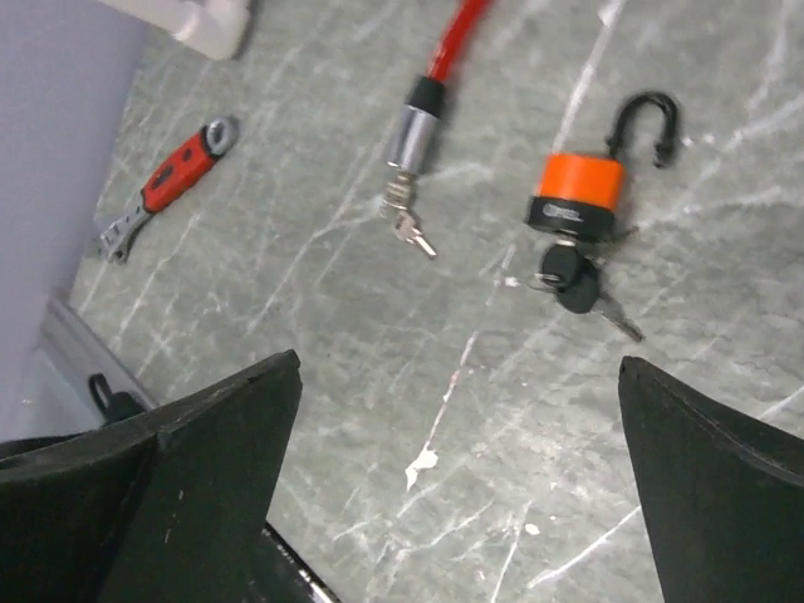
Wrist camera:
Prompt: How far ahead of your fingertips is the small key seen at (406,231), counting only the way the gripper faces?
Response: ~0.19 m

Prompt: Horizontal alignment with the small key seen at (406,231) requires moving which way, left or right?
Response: left

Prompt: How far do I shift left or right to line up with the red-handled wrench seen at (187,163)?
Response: left: 0.25 m

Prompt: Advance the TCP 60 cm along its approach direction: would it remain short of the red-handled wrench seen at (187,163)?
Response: nope

